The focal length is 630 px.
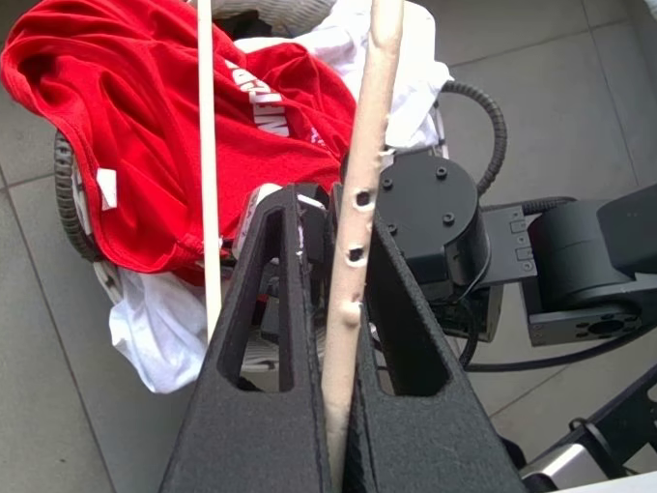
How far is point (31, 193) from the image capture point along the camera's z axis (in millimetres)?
761

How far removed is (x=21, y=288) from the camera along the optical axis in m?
0.744

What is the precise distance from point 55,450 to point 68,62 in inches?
20.42

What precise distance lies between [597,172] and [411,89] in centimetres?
90.1

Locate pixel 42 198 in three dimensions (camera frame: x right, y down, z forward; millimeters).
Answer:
(-368, -61, 767)

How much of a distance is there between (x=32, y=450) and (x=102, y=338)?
159 mm

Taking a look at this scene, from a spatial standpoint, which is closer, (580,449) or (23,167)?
(580,449)

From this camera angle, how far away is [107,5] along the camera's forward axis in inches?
18.96

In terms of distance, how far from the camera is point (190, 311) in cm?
49.9

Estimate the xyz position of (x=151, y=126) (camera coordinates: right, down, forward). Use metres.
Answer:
(-0.140, -0.094, 0.476)

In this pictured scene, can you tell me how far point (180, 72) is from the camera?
0.482 metres

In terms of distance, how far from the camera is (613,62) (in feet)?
4.640

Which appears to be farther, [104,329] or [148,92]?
[104,329]

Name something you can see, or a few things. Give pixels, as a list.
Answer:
- wire hanger (372, 88)

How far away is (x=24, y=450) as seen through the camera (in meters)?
0.738

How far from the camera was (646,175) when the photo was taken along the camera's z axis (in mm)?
1479

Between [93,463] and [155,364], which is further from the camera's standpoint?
[93,463]

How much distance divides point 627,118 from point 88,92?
4.273 feet
